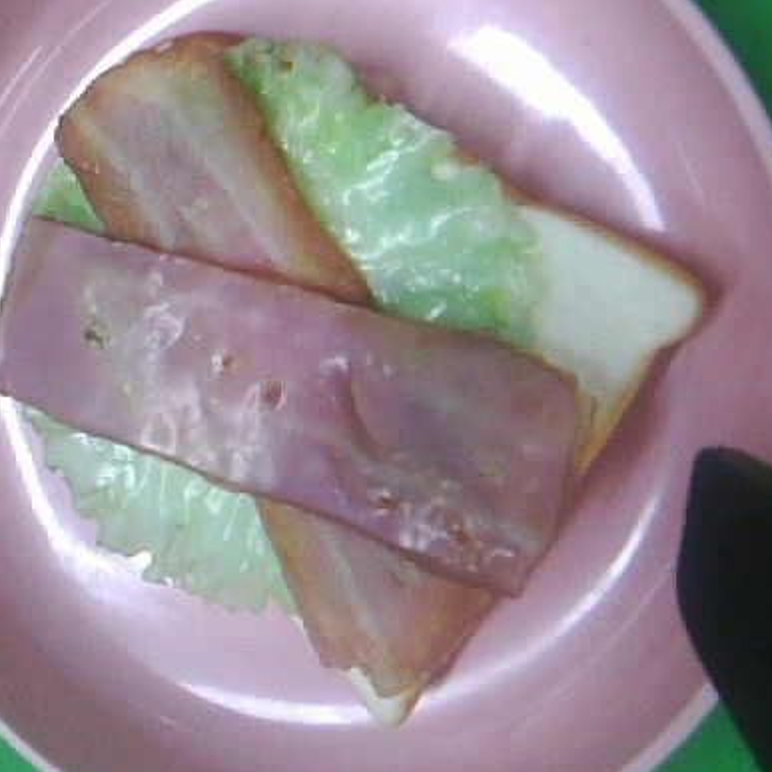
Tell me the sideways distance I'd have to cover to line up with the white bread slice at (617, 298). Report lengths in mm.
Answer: 63 mm to the right, roughly.
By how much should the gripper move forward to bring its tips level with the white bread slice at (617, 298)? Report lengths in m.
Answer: 0.070 m in the pointing direction.
